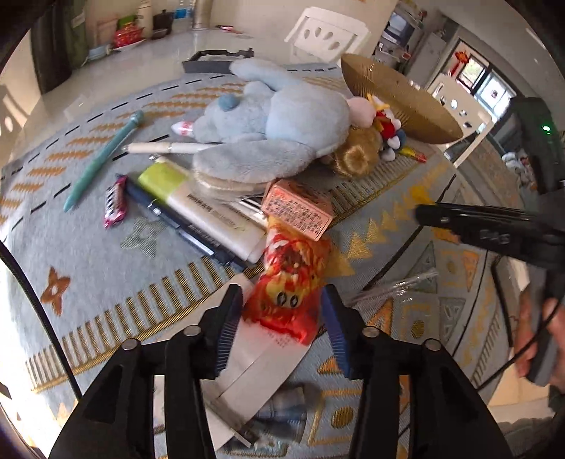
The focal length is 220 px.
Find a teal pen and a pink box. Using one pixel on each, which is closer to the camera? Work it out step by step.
Teal pen: at (136, 118), depth ≈ 17.7 cm
Pink box: at (304, 208), depth ≈ 12.3 cm
Comparison: 12.3 < 17.7
Closer to the camera: pink box
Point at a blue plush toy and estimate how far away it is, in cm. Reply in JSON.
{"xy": [285, 121], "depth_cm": 14.0}
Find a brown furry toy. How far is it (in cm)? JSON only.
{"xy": [356, 158], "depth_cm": 16.6}
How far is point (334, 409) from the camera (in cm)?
11.2
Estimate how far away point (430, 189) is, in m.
0.251
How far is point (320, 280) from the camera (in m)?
0.136
